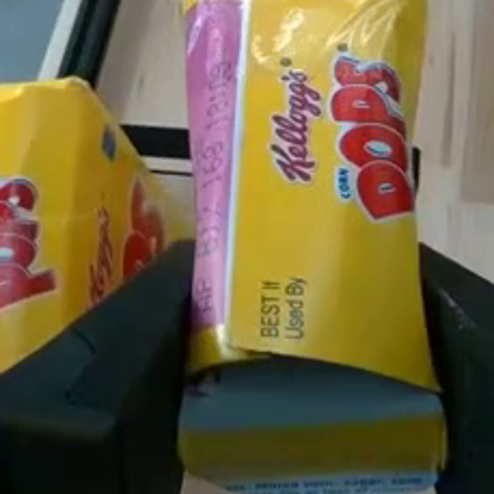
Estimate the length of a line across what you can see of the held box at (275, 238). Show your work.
Actual size ~ 2.8 cm
Endpoints: (197, 238), (417, 238)
Size in the image = 417 - 197 = 220 px
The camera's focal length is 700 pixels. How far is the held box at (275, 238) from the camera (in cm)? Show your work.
Distance from the camera = focal length * actual size / size in the image = 700 * 2.8 / 220 = 8.9 cm
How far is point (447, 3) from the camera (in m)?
0.46
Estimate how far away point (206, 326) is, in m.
0.08
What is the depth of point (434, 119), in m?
0.42
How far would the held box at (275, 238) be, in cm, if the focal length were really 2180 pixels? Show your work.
Distance from the camera = focal length * actual size / size in the image = 2180 * 2.8 / 220 = 27.7 cm
